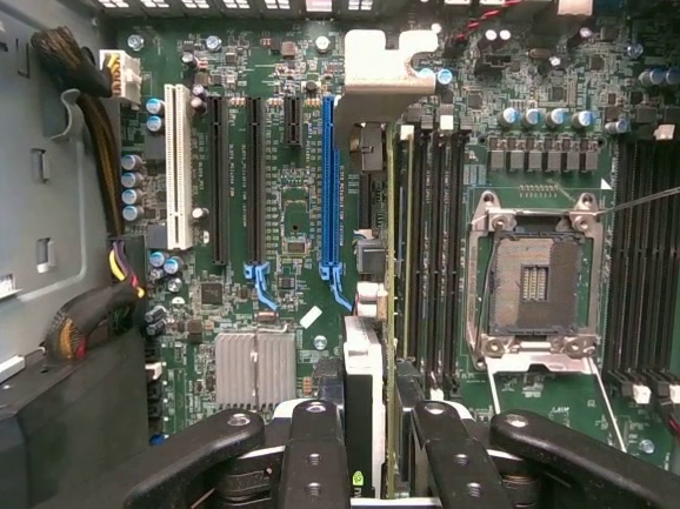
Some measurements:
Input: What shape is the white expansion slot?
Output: It is a long, narrow rectangle.
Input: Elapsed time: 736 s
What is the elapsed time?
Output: 736 s
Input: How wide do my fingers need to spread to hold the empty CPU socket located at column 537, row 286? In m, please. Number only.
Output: 0.074
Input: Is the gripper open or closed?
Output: It is closed around a card.
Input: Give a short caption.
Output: Robot gripper over a computer motherboard
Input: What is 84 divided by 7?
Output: 12
